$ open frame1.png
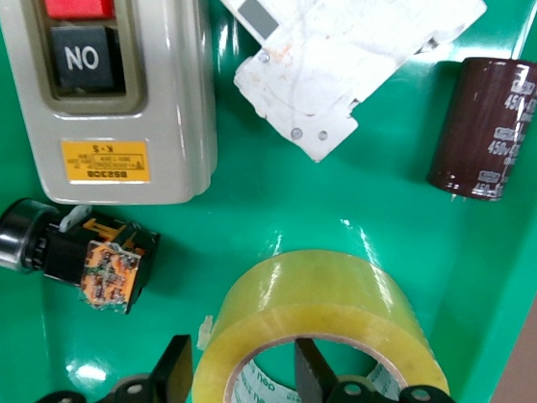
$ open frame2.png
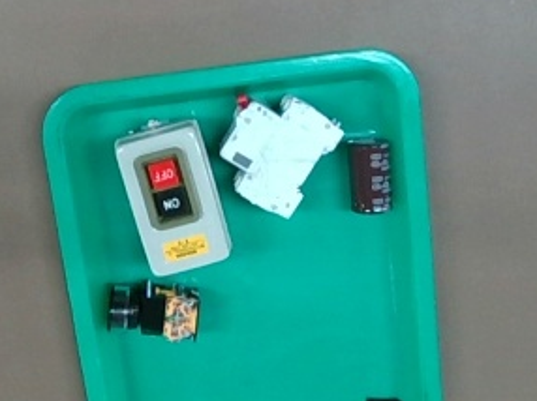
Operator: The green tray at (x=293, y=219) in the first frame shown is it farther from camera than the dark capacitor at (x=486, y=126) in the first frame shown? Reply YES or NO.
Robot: YES.
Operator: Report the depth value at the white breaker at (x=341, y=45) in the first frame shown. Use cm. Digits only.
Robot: 12.5
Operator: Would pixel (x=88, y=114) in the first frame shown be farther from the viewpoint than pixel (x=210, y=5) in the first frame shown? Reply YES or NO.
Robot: NO.
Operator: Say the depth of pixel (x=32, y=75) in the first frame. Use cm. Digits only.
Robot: 12.0
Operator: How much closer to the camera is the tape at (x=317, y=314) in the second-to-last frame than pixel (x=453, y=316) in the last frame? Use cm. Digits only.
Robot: 45.0
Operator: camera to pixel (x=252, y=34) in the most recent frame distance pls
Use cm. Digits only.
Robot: 51.5
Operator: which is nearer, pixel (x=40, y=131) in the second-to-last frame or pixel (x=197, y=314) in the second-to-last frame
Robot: pixel (x=40, y=131) in the second-to-last frame
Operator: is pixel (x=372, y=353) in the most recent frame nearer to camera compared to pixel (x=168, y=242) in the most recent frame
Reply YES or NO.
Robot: NO.
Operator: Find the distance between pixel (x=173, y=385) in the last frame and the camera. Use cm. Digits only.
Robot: 57.9
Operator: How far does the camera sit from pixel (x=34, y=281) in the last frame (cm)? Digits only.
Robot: 54.5
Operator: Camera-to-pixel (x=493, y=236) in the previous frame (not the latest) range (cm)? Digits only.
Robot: 16.2
